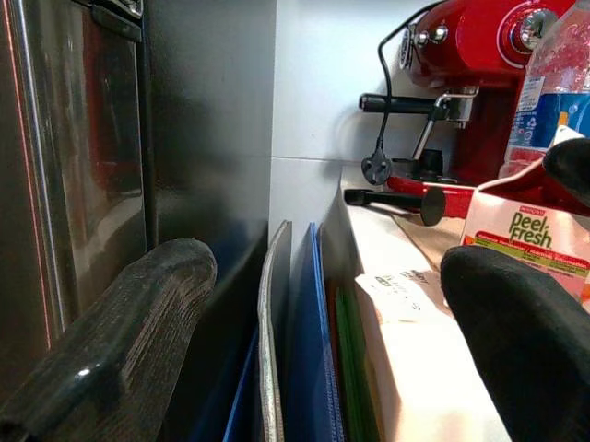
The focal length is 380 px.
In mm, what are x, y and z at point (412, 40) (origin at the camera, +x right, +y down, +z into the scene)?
(159, -251, 526)

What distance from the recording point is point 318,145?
0.71 meters

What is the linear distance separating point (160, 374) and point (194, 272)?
23 mm

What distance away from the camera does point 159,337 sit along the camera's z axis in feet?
0.23

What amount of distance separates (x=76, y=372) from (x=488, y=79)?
1.742 feet

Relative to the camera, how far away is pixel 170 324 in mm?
73

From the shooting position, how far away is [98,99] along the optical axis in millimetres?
146

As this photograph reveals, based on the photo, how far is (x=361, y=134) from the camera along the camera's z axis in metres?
0.70

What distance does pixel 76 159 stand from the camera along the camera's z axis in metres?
0.14

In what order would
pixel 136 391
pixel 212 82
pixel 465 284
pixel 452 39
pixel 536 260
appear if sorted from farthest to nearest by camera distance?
pixel 452 39
pixel 212 82
pixel 536 260
pixel 465 284
pixel 136 391

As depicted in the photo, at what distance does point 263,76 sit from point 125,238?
0.39 m

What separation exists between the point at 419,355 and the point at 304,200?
56.6 centimetres

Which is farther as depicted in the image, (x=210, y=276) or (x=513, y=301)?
(x=210, y=276)

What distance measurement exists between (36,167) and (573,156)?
0.21m

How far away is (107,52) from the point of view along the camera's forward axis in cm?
14.8

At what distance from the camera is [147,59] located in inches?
6.96

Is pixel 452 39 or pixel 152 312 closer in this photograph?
pixel 152 312

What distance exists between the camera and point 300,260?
765 millimetres

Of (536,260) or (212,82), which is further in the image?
(212,82)

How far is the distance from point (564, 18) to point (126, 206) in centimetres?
29.3

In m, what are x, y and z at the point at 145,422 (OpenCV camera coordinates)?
(-0.027, 0.036, 0.067)

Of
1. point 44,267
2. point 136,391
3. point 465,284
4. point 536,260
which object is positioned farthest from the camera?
point 536,260

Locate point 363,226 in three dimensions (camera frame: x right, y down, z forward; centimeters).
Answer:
(7.4, 0.7, 43.1)
